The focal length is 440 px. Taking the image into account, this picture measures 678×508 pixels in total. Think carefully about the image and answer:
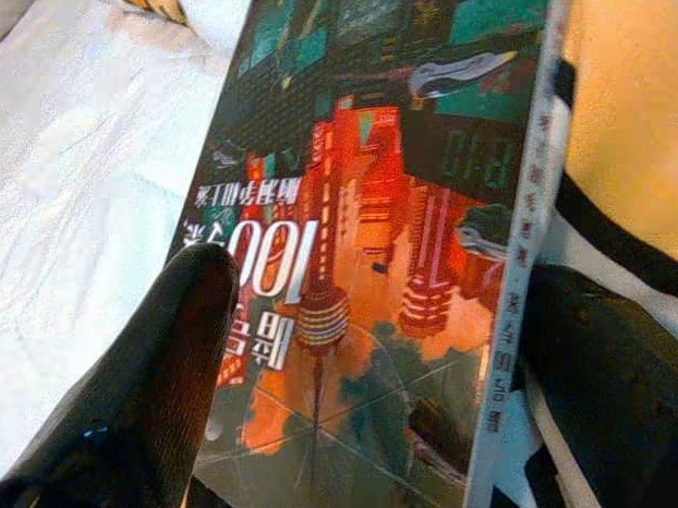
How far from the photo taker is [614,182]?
3.63 inches

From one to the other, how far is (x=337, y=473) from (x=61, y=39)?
655 millimetres

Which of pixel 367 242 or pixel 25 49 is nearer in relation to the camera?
pixel 367 242

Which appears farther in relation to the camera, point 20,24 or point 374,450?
point 20,24

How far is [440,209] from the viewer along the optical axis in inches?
3.58

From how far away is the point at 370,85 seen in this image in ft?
0.384

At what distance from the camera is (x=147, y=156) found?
25.1cm

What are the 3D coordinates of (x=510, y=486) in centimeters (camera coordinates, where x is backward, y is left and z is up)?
(-9.1, -3.5, -4.7)

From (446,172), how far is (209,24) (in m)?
0.187

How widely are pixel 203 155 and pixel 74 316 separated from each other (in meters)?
0.111

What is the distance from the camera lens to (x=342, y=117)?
0.122 m

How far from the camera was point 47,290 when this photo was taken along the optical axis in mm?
248

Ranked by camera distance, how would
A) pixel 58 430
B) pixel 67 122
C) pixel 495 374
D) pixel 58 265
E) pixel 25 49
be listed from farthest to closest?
pixel 25 49 > pixel 67 122 > pixel 58 265 > pixel 495 374 > pixel 58 430

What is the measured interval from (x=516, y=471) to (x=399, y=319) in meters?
0.039

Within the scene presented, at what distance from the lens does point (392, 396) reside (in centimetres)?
8.9

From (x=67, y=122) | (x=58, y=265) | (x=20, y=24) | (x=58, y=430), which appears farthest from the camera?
(x=20, y=24)

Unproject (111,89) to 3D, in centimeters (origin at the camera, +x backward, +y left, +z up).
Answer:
(-34.9, 18.1, 13.1)

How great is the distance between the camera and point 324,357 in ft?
0.344

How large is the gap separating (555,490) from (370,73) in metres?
0.105

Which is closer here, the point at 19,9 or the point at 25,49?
the point at 25,49

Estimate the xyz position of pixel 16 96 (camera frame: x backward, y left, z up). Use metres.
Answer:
(-0.535, 0.393, 0.192)

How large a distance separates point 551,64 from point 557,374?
2.29 inches

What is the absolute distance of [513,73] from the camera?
0.282 feet
